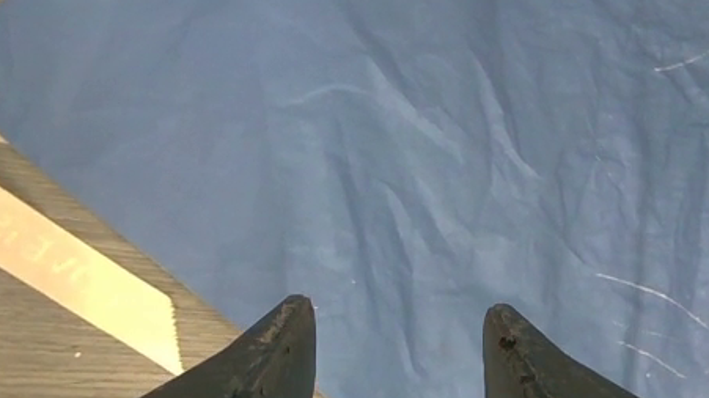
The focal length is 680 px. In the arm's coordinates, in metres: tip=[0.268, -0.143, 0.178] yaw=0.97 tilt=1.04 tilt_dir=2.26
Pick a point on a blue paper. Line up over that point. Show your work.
Blue paper: at (613, 88)
Going straight down, the gripper lands at: (243, 312)
Offset right in the picture: about 0.200 m
Offset up in the picture: about 0.124 m
Picture right, in the arm's axes = (cos(yaw), sin(yaw)) = (cos(0.97), sin(0.97)) = (0.565, 0.825)
Picture up, in the arm's axes = (-sin(yaw), cos(yaw)) = (-0.825, 0.565)
Move = offset right * picture right + offset up * picture up = 0.200 * (0.565, 0.825) + 0.124 * (-0.825, 0.565) = (0.011, 0.235) m
Target = tip + move = (0.268, -0.143) + (0.011, 0.235) = (0.279, 0.092) m
Length of the move = sqrt(0.011^2 + 0.235^2) = 0.235 m
Lined up before the move (within 0.02 m)? 0.235 >= 0.02, so no
